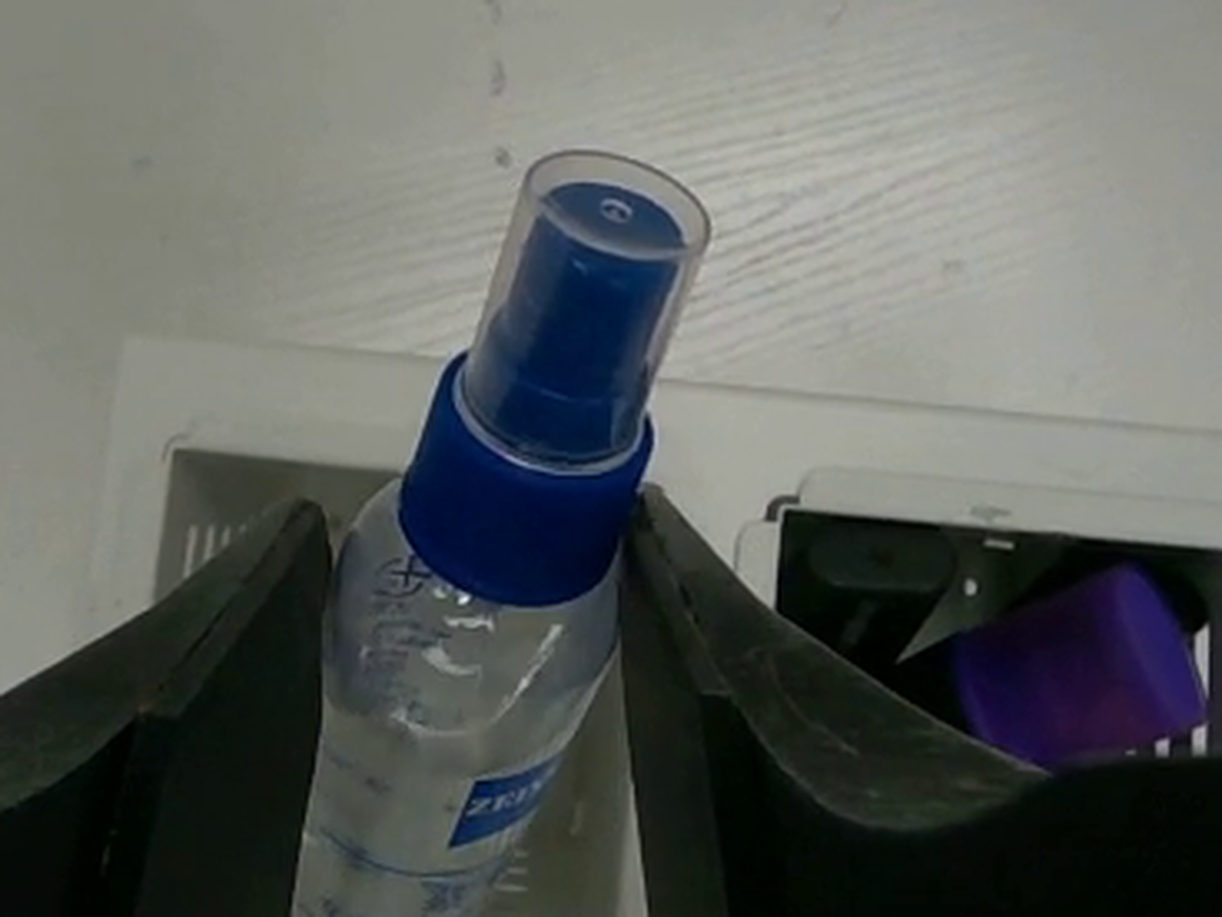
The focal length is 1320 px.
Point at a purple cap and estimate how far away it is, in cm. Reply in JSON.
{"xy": [1087, 676], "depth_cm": 19.9}
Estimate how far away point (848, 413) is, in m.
0.20
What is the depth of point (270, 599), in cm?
11.1
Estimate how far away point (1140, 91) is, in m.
0.33
